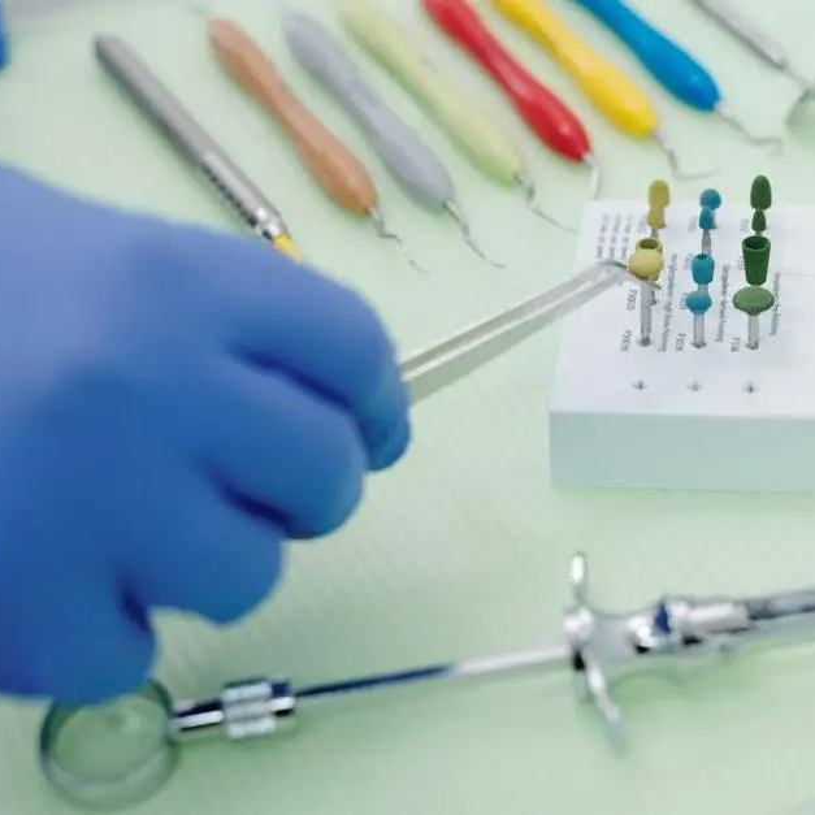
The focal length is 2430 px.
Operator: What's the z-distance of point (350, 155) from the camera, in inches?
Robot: 23.8
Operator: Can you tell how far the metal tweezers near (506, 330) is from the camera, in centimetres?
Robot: 51.3
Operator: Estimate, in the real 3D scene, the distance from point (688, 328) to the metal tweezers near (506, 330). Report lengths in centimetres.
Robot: 4.5
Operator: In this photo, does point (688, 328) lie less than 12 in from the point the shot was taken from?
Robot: No.
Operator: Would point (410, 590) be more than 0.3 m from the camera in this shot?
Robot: Yes.
